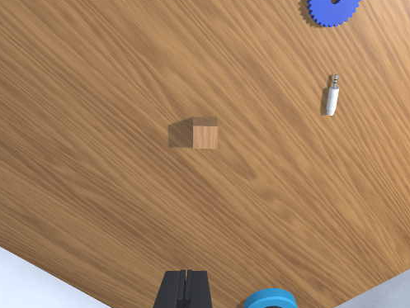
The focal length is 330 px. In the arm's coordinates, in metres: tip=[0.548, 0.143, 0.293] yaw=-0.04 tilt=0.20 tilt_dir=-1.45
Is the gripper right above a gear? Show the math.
Gear: pixel (332, 10)
Where the gripper would land: (191, 96)
Error right in the image ≈ 0.136 m
Error up in the image ≈ 0.082 m
Image right, in the arm's axes = (cos(yaw), sin(yaw)) = (cos(-0.04), sin(-0.04)) = (0.999, -0.040)
Image up, in the arm's axes = (-sin(yaw), cos(yaw)) = (0.040, 0.999)
Move = error right × image right + error up × image up = 0.136 × (0.999, -0.040) + 0.082 × (0.040, 0.999) = (0.139, 0.076) m
New position = tip + move = (0.548, 0.143) + (0.139, 0.076) = (0.687, 0.219) m
Distance to move = √(0.139² + 0.076²) = 0.158 m
Lined up (within 0.02 m)? 0.158 ≥ 0.02, so no
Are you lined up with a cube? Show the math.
Cube: pixel (205, 132)
Where the gripper would land: (191, 96)
Error right in the image ≈ 0.014 m
Error up in the image ≈ -0.030 m
Image right, in the arm's axes = (cos(yaw), sin(yaw)) = (cos(-0.04), sin(-0.04)) = (0.999, -0.040)
Image up, in the arm's axes = (-sin(yaw), cos(yaw)) = (0.040, 0.999)
Move = error right × image right + error up × image up = 0.014 × (0.999, -0.040) + (-0.030) × (0.040, 0.999) = (0.013, -0.031) m
New position = tip + move = (0.548, 0.143) + (0.013, -0.031) = (0.561, 0.112) m
Distance to move = √(0.013² + (-0.031)²) = 0.034 m
Lined up (within 0.02 m)? 0.034 ≥ 0.02, so no
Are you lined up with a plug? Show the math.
Plug: pixel (333, 98)
Where the gripper would land: (191, 96)
Error right in the image ≈ 0.154 m
Error up in the image ≈ 0.000 m
Image right, in the arm's axes = (cos(yaw), sin(yaw)) = (cos(-0.04), sin(-0.04)) = (0.999, -0.040)
Image up, in the arm's axes = (-sin(yaw), cos(yaw)) = (0.040, 0.999)
Move = error right × image right + error up × image up = 0.154 × (0.999, -0.040) + 0.000 × (0.040, 0.999) = (0.154, -0.006) m
New position = tip + move = (0.548, 0.143) + (0.154, -0.006) = (0.702, 0.137) m
Distance to move = √(0.154² + (-0.006)²) = 0.154 m
Lined up (within 0.02 m)? 0.154 ≥ 0.02, so no
